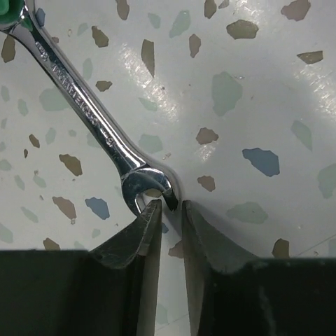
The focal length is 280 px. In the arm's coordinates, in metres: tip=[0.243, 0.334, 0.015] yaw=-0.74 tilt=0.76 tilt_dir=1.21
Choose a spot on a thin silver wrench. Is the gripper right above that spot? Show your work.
Thin silver wrench: at (84, 112)
Where the gripper would land: (173, 203)
Gap right in the image ≈ -0.055 m
Gap up in the image ≈ 0.050 m
Image right, in the arm's axes = (cos(yaw), sin(yaw)) = (cos(-0.74), sin(-0.74)) = (0.738, -0.674)
Image up, in the arm's axes = (-sin(yaw), cos(yaw)) = (0.674, 0.738)
Move = gap right · image right + gap up · image up = -0.055 · (0.738, -0.674) + 0.050 · (0.674, 0.738) = (-0.007, 0.074) m
New position = tip + move = (0.243, 0.334) + (-0.007, 0.074) = (0.236, 0.408) m
Length of the move = √((-0.007)² + 0.074²) = 0.074 m
Lined up (within 0.02 m)? 0.074 ≥ 0.02, so no
